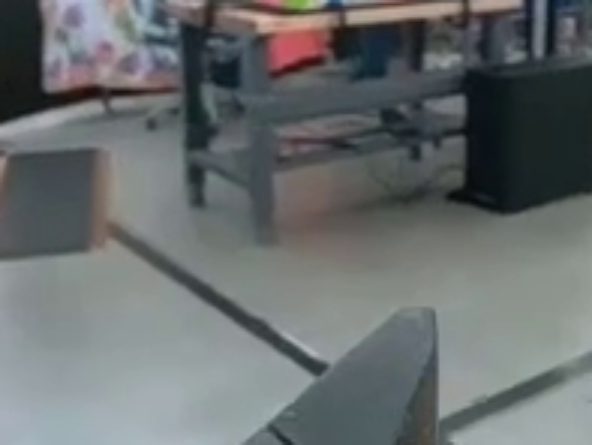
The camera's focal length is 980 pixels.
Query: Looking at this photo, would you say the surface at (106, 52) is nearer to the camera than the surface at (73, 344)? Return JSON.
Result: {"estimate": false}
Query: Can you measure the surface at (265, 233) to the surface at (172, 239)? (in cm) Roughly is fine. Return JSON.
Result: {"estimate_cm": 35}
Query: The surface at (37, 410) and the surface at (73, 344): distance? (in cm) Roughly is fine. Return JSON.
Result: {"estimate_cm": 38}
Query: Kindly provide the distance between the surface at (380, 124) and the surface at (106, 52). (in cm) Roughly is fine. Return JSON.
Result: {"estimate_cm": 168}
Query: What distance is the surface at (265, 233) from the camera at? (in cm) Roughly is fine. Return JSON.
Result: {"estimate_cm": 381}
